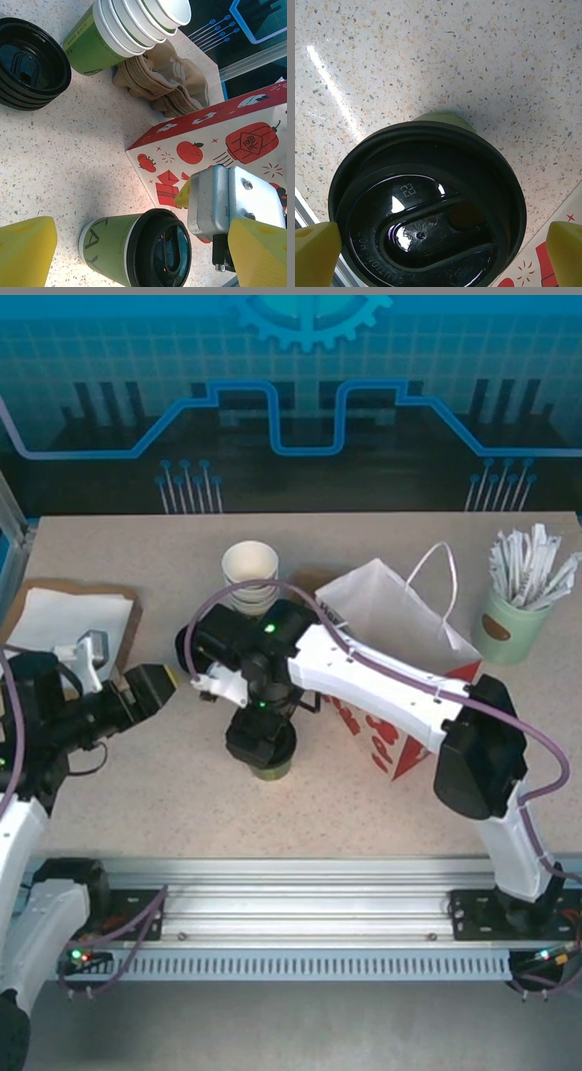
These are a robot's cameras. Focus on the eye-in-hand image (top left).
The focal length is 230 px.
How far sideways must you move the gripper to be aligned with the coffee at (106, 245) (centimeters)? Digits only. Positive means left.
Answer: 3.8
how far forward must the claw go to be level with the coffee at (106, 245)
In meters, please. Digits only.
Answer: 0.101
